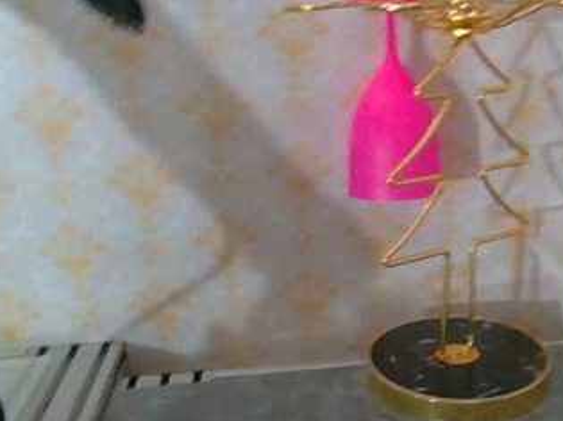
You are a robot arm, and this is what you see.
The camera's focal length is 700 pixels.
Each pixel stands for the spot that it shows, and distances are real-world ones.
* **Euclidean distance the point at (526, 309) to the point at (331, 284):** 7.9 inches
* **depth at the point at (265, 148):** 25.6 inches
* **distant one of the point at (25, 411), the point at (331, 284):** The point at (331, 284)
